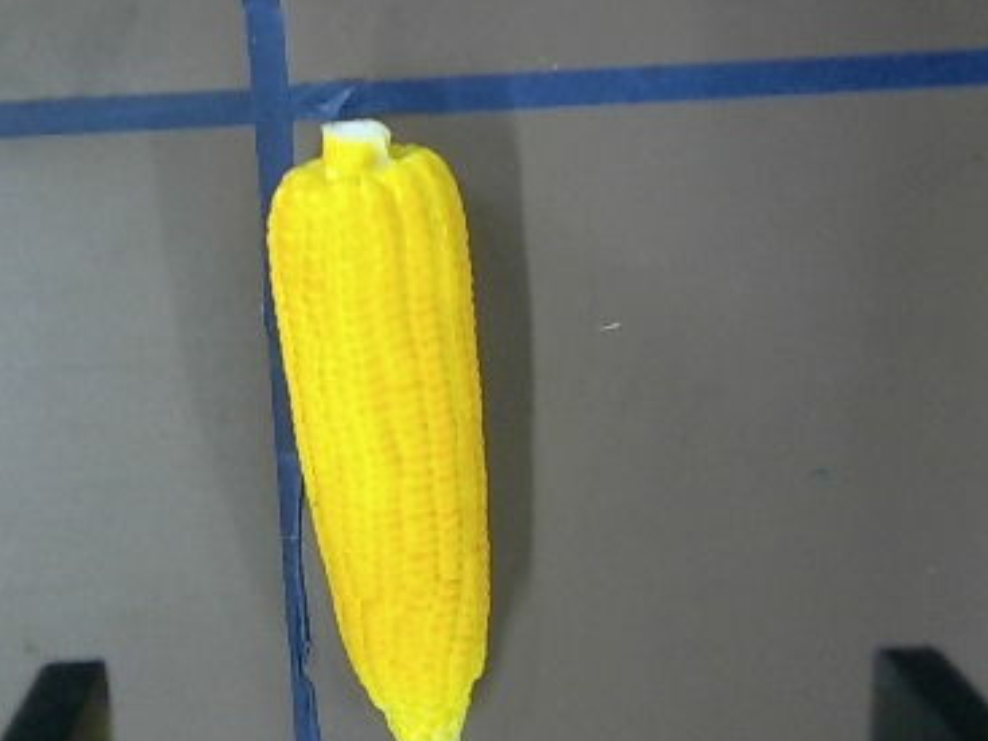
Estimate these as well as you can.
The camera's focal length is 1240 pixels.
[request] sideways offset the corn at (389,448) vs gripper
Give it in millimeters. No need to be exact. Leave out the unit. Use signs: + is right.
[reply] -13
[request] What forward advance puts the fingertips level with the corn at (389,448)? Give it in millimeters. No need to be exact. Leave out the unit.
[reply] 149
